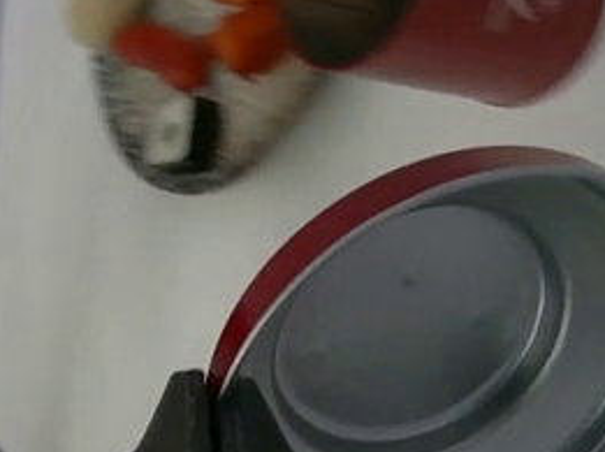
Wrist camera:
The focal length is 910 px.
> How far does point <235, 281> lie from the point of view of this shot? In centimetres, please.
52.7cm
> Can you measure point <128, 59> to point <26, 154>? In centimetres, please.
23.2cm
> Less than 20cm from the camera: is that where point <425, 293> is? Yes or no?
Yes
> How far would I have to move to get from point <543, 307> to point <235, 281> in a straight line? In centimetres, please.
36.8cm
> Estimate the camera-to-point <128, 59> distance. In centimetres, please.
57.2cm
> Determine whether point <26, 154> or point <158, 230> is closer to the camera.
Point <158, 230>
